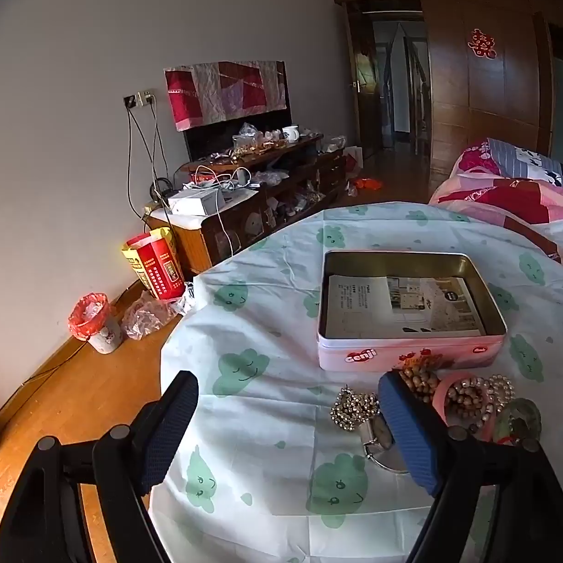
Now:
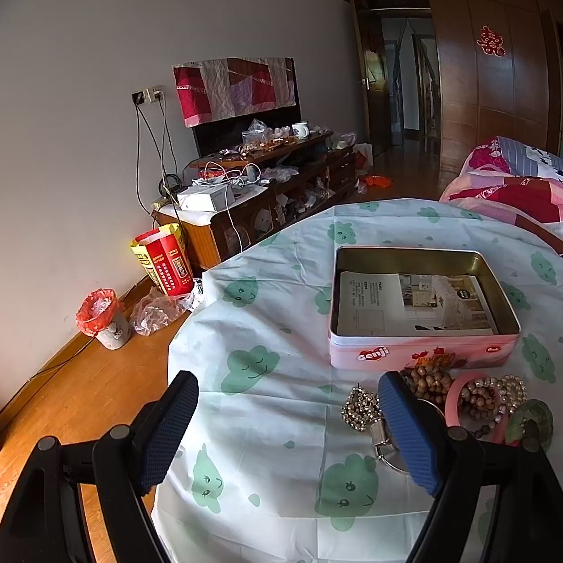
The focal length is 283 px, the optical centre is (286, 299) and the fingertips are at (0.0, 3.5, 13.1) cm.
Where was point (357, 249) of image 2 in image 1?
[345, 253]
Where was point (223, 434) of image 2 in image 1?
[216, 435]
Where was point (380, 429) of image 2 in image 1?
[368, 429]
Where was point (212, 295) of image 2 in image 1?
[203, 299]
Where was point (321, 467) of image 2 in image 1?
[311, 466]
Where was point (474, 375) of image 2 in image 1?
[461, 375]
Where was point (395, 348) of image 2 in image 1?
[383, 350]
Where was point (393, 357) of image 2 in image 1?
[381, 358]
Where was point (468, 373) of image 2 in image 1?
[455, 373]
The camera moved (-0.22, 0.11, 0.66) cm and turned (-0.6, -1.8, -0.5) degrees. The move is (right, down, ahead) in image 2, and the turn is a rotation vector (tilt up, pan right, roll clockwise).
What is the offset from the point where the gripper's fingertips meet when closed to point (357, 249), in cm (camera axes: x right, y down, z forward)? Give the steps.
In image 1: (345, 253)
Lens distortion: small
Corrected for the turn = (345, 253) rotated by (0.6, 1.8, 0.5) degrees = (355, 250)
Parallax in x = 355 - 357 = -2 px, too small to triangulate
Estimated depth: about 34.8 cm
Right of the camera: about 8.9 cm
Down from the camera: about -6.3 cm
Offset = (right, down, depth) - fingertips = (8.9, -6.3, 34.8) - (0.0, 3.5, 13.1) = (8.9, -9.8, 21.7) cm
If I closed now, would that point be between the fingertips? no
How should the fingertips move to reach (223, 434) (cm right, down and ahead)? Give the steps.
In image 1: (216, 435)
Lens distortion: too large to triangulate
Estimated depth: about 22.2 cm
Right of the camera: about -5.5 cm
Down from the camera: about 11.8 cm
Offset = (right, down, depth) - fingertips = (-5.5, 11.8, 22.2) - (0.0, 3.5, 13.1) = (-5.5, 8.3, 9.1) cm
If I closed now, would that point be between the fingertips? no
